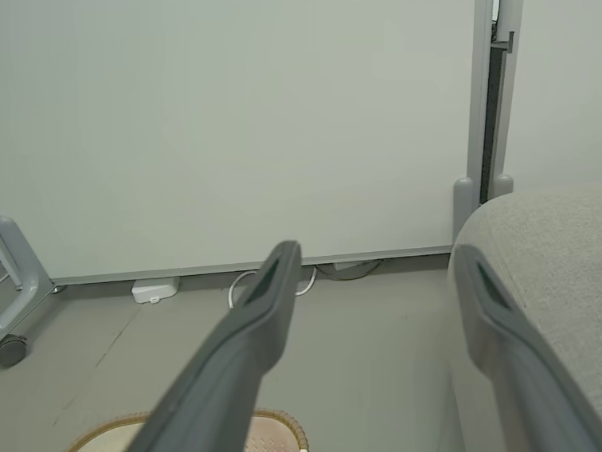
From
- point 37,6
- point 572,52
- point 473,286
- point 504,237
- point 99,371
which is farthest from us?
point 99,371

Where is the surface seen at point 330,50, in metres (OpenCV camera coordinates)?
(0.048, -0.292, 0.653)

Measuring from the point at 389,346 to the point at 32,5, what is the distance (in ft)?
2.698

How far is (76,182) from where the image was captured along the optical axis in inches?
33.45

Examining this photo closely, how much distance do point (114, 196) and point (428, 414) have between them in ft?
2.373

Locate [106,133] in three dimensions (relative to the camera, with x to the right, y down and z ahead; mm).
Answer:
(-349, -168, 785)

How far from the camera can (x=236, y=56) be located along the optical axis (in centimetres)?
68.2

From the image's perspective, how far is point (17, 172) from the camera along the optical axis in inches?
33.68

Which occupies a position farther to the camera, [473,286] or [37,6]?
[37,6]

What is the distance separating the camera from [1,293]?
3.708 ft

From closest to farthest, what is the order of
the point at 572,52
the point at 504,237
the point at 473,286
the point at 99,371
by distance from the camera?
the point at 473,286, the point at 504,237, the point at 572,52, the point at 99,371

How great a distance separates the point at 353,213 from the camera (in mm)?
803

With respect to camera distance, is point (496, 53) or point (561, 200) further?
point (496, 53)

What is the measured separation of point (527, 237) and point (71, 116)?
2.583ft

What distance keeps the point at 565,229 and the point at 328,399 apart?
46.7 cm

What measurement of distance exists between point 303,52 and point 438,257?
553 millimetres

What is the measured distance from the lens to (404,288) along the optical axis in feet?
2.754

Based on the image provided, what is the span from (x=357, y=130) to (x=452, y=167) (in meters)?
0.202

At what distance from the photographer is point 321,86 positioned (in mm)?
684

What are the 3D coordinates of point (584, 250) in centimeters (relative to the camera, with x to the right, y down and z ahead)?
(25.2, 2.2, 30.5)

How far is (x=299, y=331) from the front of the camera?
2.592ft

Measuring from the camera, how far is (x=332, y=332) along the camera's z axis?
2.538 ft

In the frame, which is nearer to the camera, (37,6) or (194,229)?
(37,6)
